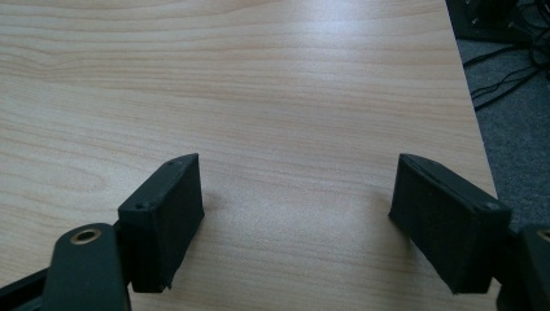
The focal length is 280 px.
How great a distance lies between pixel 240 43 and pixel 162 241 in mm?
118

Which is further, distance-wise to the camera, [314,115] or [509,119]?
[509,119]

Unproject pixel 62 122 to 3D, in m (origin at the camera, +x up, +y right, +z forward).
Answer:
(0.015, -0.095, 0.126)

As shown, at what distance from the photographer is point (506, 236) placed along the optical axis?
0.066m

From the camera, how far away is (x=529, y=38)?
3.824ft

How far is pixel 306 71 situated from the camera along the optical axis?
141mm

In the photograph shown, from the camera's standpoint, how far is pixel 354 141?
0.395 feet

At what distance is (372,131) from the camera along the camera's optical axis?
0.123 metres

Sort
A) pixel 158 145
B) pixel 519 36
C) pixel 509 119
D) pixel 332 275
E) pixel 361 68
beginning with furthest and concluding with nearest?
pixel 519 36 → pixel 509 119 → pixel 361 68 → pixel 158 145 → pixel 332 275

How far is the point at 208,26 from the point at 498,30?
4.922ft

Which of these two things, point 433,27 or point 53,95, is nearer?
point 53,95

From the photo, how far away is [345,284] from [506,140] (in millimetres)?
1135

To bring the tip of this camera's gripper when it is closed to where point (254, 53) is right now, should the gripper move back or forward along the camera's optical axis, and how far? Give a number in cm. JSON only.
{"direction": "forward", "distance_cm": 3.5}

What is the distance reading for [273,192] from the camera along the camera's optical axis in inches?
4.30

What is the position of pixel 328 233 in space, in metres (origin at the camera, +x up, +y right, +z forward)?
(-0.028, 0.020, 0.101)

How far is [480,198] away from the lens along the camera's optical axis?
0.066 m

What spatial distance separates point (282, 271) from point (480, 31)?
4.945 ft

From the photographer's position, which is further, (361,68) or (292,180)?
(361,68)

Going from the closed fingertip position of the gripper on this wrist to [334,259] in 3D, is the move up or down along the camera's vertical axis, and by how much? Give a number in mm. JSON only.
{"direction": "down", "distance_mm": 30}

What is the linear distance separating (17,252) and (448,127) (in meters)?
0.175

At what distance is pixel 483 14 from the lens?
4.049ft

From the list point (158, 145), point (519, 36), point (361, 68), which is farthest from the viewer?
point (519, 36)

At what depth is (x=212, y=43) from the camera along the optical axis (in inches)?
5.94

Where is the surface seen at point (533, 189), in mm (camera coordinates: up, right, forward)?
(-105, 786, 849)

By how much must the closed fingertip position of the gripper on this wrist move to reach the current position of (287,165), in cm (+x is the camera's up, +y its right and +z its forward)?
(0.2, -0.4, 0.3)

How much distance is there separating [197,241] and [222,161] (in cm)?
3.3

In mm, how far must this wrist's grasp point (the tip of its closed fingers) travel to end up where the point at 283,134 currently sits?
19
